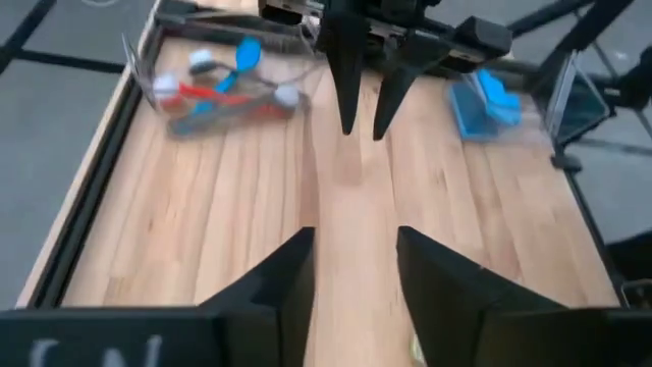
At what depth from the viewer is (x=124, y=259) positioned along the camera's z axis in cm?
37.8

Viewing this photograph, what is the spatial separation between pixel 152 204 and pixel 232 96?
0.669 feet

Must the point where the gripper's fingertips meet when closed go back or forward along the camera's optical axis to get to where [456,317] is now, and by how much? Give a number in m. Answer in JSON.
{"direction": "back", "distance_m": 0.043}

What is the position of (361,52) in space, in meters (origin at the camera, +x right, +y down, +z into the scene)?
(0.022, -0.092, 0.226)

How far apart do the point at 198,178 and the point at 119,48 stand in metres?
1.633

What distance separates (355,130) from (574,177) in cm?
40.9

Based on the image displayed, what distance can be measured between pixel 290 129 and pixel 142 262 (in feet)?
0.900

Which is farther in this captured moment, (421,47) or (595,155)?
(595,155)

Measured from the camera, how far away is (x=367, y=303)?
40.7 cm

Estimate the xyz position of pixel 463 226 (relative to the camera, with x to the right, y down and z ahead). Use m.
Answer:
(0.200, 0.060, 0.489)

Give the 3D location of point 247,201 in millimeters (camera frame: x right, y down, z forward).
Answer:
(-110, 20, 445)

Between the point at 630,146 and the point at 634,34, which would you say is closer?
the point at 630,146

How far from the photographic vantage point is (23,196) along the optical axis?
119.7 centimetres

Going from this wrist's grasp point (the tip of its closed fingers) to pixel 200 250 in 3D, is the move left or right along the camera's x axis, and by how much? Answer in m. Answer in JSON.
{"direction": "left", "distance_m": 0.166}

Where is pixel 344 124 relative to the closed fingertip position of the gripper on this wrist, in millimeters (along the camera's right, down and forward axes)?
(2, -64, 130)

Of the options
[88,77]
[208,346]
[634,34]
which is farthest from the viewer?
[634,34]

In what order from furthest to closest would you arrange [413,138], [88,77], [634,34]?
[634,34], [88,77], [413,138]

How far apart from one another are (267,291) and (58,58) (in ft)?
6.703

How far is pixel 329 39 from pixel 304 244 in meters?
0.187

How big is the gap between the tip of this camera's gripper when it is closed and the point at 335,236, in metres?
0.338

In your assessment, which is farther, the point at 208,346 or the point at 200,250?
the point at 200,250

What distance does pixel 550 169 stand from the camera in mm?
588

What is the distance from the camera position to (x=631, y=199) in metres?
1.775

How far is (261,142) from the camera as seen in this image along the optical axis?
49.7cm

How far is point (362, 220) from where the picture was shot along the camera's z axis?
1.520 ft

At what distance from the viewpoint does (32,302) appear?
32.9 centimetres

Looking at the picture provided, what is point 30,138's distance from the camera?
4.316 feet
